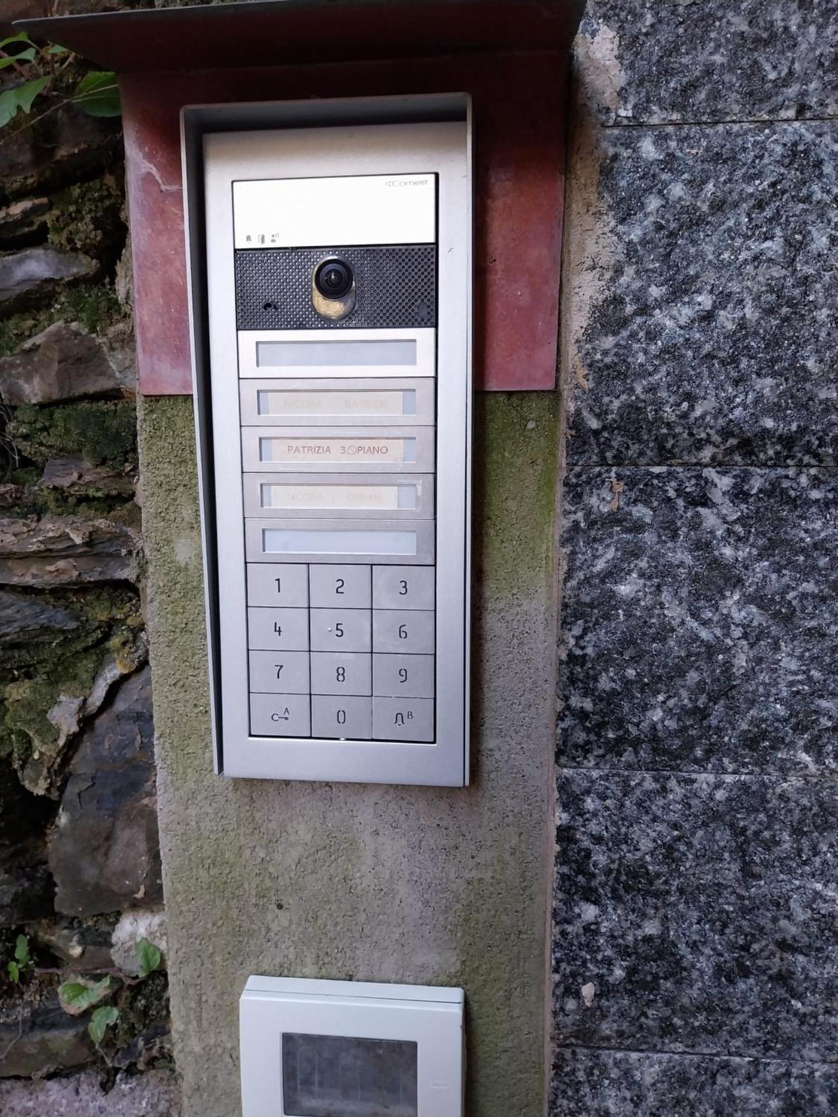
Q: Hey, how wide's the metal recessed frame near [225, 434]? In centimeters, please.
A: 13.5 cm
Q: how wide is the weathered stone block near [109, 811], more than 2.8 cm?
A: yes
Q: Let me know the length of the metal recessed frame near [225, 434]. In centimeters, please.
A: 33.7 cm
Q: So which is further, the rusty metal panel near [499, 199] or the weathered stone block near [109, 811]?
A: the weathered stone block
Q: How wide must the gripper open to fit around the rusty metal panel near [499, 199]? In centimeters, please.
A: 20.8 cm
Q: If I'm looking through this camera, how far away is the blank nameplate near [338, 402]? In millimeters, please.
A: 460 mm
